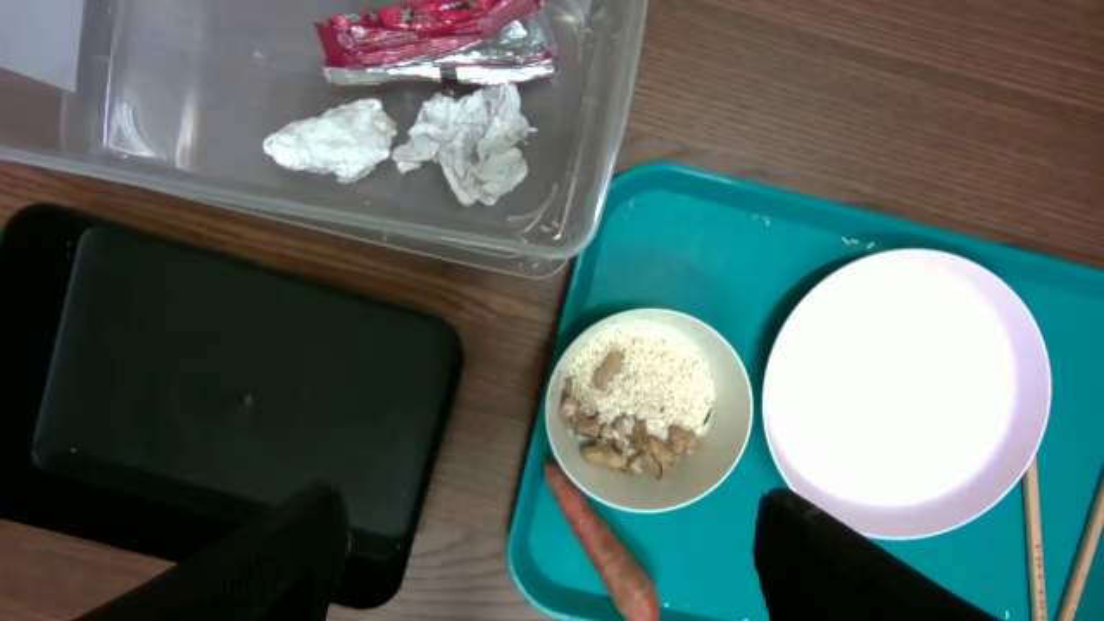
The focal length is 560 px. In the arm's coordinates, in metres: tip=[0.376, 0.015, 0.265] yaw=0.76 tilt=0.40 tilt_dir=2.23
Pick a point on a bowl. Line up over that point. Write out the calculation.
Bowl: at (639, 494)
Spot straight below the gripper: (534, 339)
Error right in the picture ≈ 0.063 m
Error up in the picture ≈ -0.090 m
Picture right, in the arm's axes = (cos(yaw), sin(yaw)) = (cos(0.76), sin(0.76)) = (0.725, 0.689)
Picture up, in the arm's axes = (-sin(yaw), cos(yaw)) = (-0.689, 0.725)
Move = error right × picture right + error up × picture up = 0.063 × (0.725, 0.689) + (-0.090) × (-0.689, 0.725) = (0.108, -0.022) m
New position = tip + move = (0.376, 0.015) + (0.108, -0.022) = (0.484, -0.007) m
Length of the move = √(0.108² + (-0.022)²) = 0.110 m
Lined up before the move (within 0.02 m)? 0.110 ≥ 0.02, so no
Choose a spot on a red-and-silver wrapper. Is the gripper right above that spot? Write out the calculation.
Red-and-silver wrapper: at (470, 42)
Spot straight below the gripper: (534, 339)
Error right in the picture ≈ -0.037 m
Error up in the picture ≈ 0.169 m
Picture right, in the arm's axes = (cos(yaw), sin(yaw)) = (cos(0.76), sin(0.76)) = (0.725, 0.689)
Picture up, in the arm's axes = (-sin(yaw), cos(yaw)) = (-0.689, 0.725)
Move = error right × picture right + error up × picture up = -0.037 × (0.725, 0.689) + 0.169 × (-0.689, 0.725) = (-0.143, 0.097) m
New position = tip + move = (0.376, 0.015) + (-0.143, 0.097) = (0.233, 0.112) m
Length of the move = √((-0.143)² + 0.097²) = 0.173 m
Lined up (within 0.02 m)? 0.173 ≥ 0.02, so no
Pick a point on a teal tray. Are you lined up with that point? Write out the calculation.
Teal tray: at (715, 247)
Spot straight below the gripper: (534, 339)
Error right in the picture ≈ 0.116 m
Error up in the picture ≈ 0.060 m
Picture right, in the arm's axes = (cos(yaw), sin(yaw)) = (cos(0.76), sin(0.76)) = (0.725, 0.689)
Picture up, in the arm's axes = (-sin(yaw), cos(yaw)) = (-0.689, 0.725)
Move = error right × picture right + error up × picture up = 0.116 × (0.725, 0.689) + 0.060 × (-0.689, 0.725) = (0.043, 0.123) m
New position = tip + move = (0.376, 0.015) + (0.043, 0.123) = (0.419, 0.138) m
Length of the move = √(0.043² + 0.123²) = 0.130 m
Lined up (within 0.02 m)? 0.130 ≥ 0.02, so no
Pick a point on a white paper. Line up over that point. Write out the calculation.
White paper: at (52, 66)
Spot straight below the gripper: (534, 339)
Error right in the picture ≈ -0.267 m
Error up in the picture ≈ 0.154 m
Picture right, in the arm's axes = (cos(yaw), sin(yaw)) = (cos(0.76), sin(0.76)) = (0.725, 0.689)
Picture up, in the arm's axes = (-sin(yaw), cos(yaw)) = (-0.689, 0.725)
Move = error right × picture right + error up × picture up = -0.267 × (0.725, 0.689) + 0.154 × (-0.689, 0.725) = (-0.300, -0.072) m
New position = tip + move = (0.376, 0.015) + (-0.300, -0.072) = (0.076, -0.057) m
Length of the move = √((-0.300)² + (-0.072)²) = 0.309 m
Lined up before the move (within 0.02 m)? 0.309 ≥ 0.02, so no
